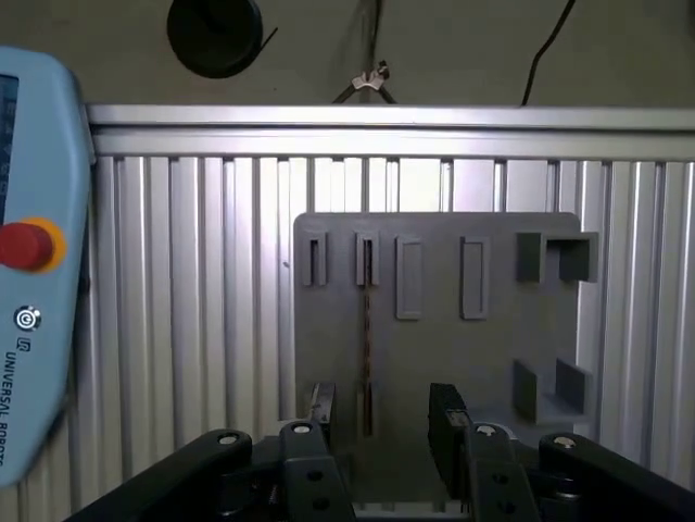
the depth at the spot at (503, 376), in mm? 314 millimetres
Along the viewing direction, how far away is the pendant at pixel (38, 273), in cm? 27.9 centimetres
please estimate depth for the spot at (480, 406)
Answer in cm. 31.5 centimetres
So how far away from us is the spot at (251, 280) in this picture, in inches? 12.4 inches
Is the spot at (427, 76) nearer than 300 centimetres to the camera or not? yep
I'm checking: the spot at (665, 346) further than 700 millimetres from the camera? nope
